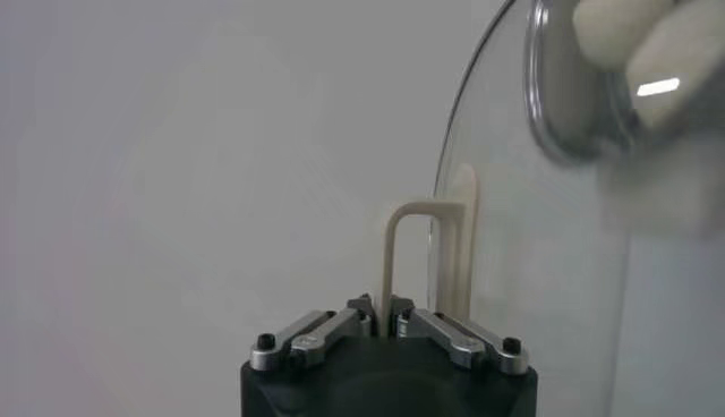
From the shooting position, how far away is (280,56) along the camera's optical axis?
0.522 metres

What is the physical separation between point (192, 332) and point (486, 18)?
0.611m

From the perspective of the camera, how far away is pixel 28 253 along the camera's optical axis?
0.574 metres

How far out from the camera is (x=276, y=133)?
1.732 feet

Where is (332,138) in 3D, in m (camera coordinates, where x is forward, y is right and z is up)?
(0.521, -0.044, 0.099)

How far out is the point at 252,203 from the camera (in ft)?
1.758

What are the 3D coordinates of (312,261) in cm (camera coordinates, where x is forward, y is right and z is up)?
(53.1, -7.4, -7.3)

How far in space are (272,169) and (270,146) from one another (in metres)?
0.032

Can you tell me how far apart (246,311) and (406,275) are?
239 millimetres

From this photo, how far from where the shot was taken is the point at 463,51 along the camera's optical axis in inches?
19.71

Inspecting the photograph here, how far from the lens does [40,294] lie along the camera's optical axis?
576 millimetres

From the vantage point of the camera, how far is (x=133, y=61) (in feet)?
1.786

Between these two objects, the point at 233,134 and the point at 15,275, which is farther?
the point at 15,275

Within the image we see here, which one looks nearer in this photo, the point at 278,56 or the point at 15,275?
the point at 278,56

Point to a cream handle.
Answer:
(457, 255)

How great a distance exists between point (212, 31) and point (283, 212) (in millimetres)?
278

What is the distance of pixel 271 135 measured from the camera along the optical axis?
0.529 m
